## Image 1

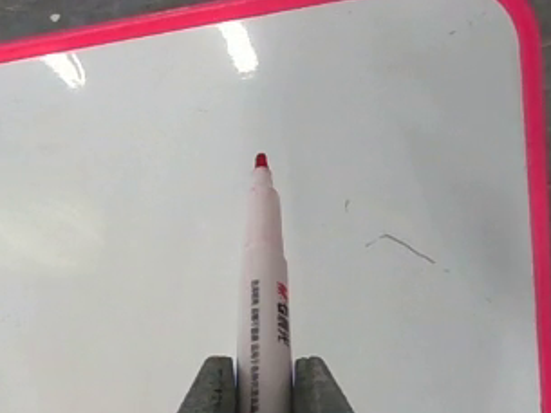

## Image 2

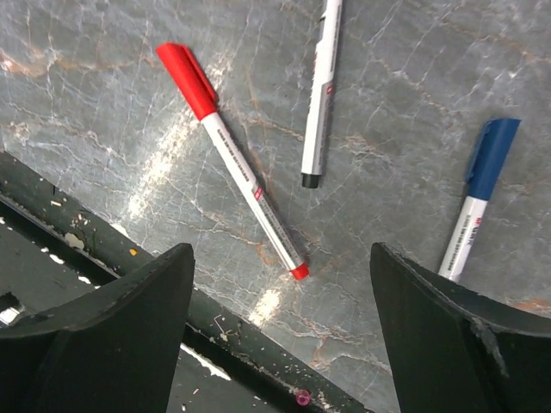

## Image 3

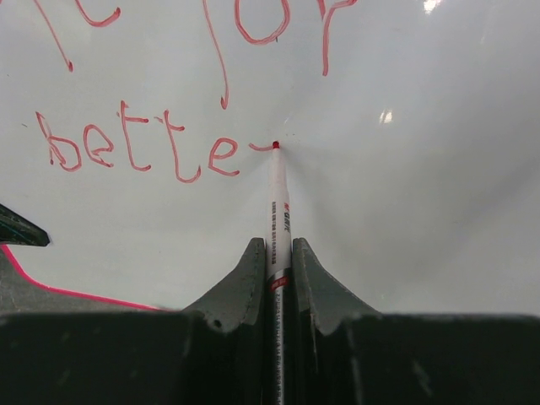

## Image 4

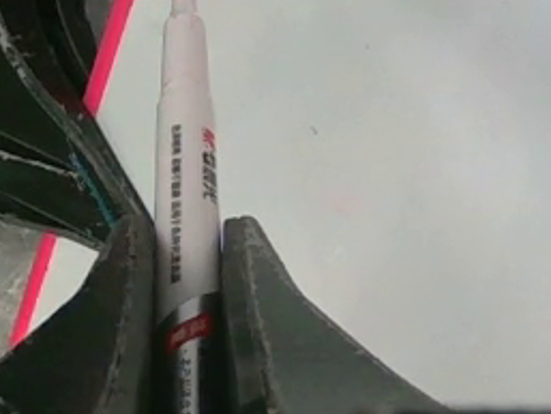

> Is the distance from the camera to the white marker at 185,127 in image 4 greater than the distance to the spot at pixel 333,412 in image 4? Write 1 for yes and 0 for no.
1
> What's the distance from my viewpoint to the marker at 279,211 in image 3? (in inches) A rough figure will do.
approximately 6 in
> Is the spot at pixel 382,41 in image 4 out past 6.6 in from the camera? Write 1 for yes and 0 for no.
1
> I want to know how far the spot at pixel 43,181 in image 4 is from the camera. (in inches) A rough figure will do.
approximately 11 in
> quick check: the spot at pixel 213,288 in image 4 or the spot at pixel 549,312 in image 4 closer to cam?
the spot at pixel 213,288 in image 4
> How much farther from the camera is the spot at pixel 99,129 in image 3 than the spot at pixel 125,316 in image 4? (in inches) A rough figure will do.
4 in
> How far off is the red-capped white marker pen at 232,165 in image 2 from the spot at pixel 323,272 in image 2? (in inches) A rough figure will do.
approximately 3 in
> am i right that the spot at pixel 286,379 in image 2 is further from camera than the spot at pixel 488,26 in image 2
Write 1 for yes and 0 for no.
1
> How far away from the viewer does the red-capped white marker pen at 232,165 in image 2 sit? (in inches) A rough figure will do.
approximately 8 in
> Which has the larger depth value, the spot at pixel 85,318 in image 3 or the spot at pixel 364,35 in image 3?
the spot at pixel 364,35 in image 3
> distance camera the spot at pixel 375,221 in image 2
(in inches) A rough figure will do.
approximately 8 in
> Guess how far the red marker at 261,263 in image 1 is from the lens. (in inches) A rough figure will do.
approximately 6 in
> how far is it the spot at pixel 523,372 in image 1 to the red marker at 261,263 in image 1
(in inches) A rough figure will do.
approximately 7 in
